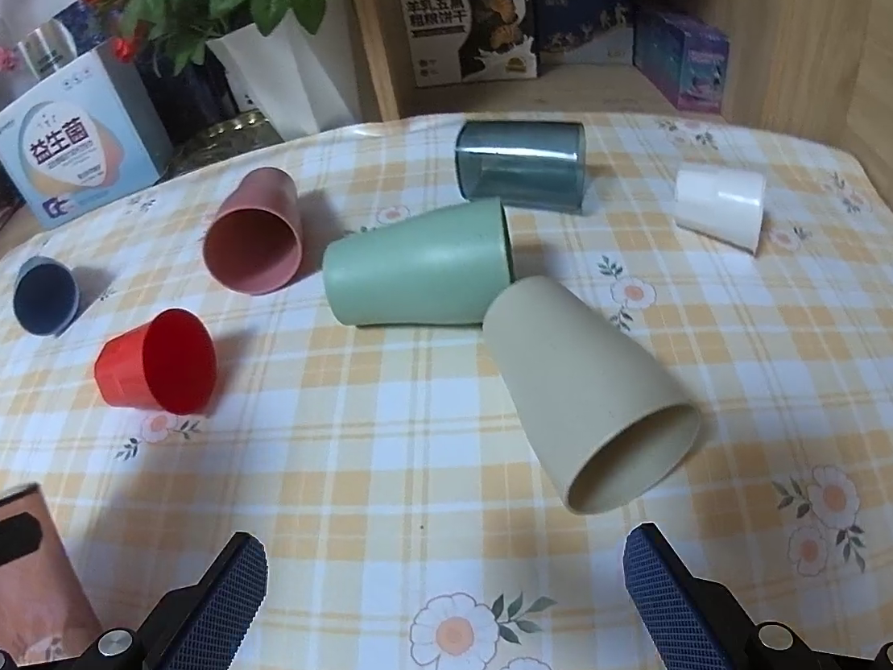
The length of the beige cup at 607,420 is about 116 millimetres.
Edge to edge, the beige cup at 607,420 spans 62 millimetres.
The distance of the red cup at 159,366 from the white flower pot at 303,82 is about 338 millimetres.
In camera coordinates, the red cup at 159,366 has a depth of 253 millimetres.
